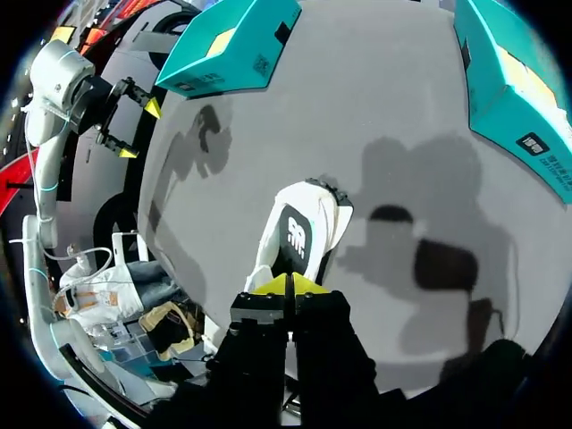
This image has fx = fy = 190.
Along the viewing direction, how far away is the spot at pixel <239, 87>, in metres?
Depth: 0.369 m.
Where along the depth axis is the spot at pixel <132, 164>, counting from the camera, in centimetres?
Approximately 179.3 cm.
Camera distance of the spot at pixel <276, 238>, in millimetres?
Roughly 261 mm from the viewpoint.
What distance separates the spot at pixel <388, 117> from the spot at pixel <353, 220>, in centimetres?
Roughly 17.2 cm.
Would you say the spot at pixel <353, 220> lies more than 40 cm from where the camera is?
no
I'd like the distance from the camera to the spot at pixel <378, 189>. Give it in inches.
Maybe 10.1 in.
